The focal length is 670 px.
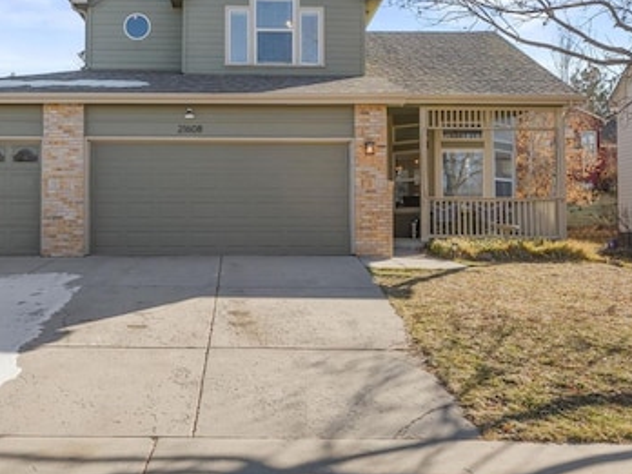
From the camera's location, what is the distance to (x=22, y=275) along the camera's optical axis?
33.7 ft

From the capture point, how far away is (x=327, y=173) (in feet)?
42.1

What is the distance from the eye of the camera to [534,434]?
16.1 feet

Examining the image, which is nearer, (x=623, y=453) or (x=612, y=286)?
(x=623, y=453)

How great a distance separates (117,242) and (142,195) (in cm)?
102

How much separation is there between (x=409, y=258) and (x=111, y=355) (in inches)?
288

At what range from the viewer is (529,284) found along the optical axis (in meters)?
10.5

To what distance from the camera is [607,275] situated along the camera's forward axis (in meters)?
11.9

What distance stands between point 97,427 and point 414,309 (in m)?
4.65

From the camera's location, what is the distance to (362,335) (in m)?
7.40

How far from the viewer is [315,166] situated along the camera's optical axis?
12.8 meters

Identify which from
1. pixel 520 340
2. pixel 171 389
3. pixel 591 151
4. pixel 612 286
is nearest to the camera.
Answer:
pixel 171 389

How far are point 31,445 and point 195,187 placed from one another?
27.9 feet

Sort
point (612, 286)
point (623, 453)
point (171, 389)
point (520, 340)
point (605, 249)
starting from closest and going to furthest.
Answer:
point (623, 453) < point (171, 389) < point (520, 340) < point (612, 286) < point (605, 249)

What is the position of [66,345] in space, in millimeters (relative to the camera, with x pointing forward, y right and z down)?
(6712, -2552, 1109)

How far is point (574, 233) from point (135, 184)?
18013 mm

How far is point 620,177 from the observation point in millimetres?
26490

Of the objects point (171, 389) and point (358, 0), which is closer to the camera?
point (171, 389)

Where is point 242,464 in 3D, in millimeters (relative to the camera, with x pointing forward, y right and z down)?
(4309, -476, 1446)

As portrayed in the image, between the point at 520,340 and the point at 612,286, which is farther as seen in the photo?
the point at 612,286

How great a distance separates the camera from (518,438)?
4844 mm

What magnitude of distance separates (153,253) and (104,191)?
4.95ft

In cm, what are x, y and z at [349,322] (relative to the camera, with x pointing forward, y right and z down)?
(789, 38, 99)
